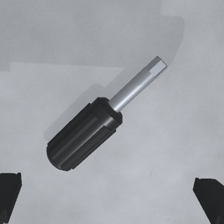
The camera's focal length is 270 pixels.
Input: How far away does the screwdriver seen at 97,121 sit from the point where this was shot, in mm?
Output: ~167 mm
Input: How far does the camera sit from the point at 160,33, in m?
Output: ~0.174 m
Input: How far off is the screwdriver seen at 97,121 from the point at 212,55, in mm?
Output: ~87 mm
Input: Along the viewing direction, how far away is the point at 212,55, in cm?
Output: ~18.0 cm
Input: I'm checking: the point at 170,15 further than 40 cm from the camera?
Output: no
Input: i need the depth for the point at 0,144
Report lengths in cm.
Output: ~19.6 cm
